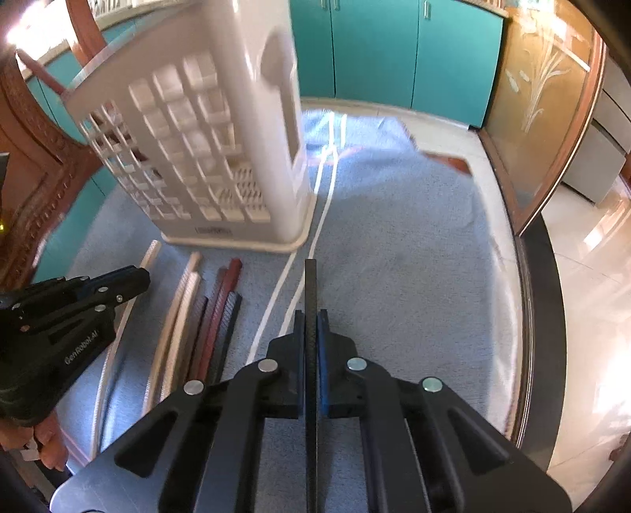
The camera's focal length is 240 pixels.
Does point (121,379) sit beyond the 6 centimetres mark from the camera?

Yes

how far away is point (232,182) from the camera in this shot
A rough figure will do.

Roughly 12 centimetres.

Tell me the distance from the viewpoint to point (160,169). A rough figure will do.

I'd say 11 centimetres.

